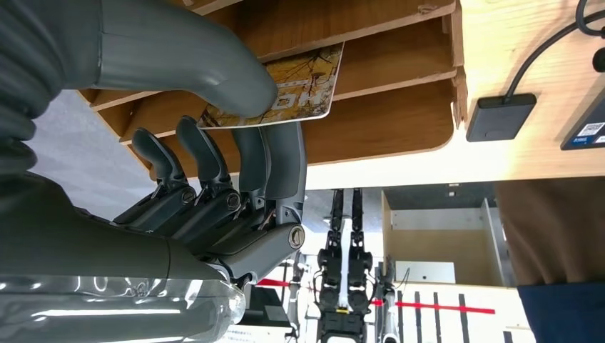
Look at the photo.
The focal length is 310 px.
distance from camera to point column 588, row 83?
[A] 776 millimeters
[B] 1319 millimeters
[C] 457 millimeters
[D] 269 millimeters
D
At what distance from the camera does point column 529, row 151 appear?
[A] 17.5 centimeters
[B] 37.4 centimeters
B
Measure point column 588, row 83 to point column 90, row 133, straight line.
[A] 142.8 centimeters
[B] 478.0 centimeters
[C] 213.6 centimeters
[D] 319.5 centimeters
C
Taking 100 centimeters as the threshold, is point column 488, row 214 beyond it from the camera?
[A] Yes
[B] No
A
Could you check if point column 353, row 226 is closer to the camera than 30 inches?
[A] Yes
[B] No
B
